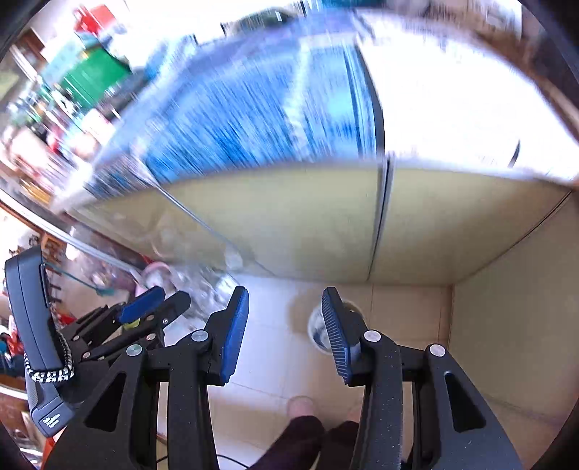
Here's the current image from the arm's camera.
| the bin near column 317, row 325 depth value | 25.8in |
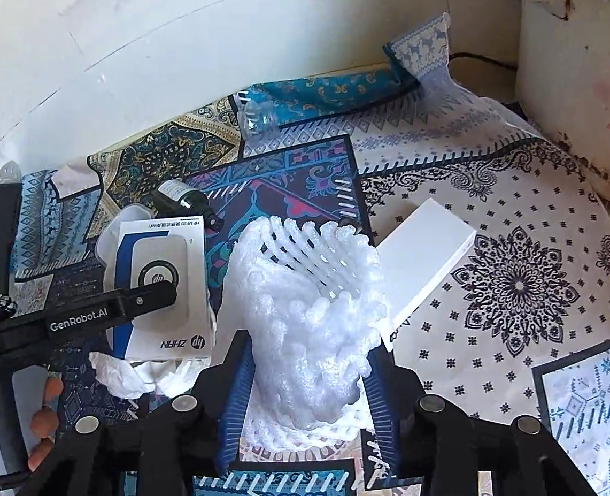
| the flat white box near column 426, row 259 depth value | 8.9in |
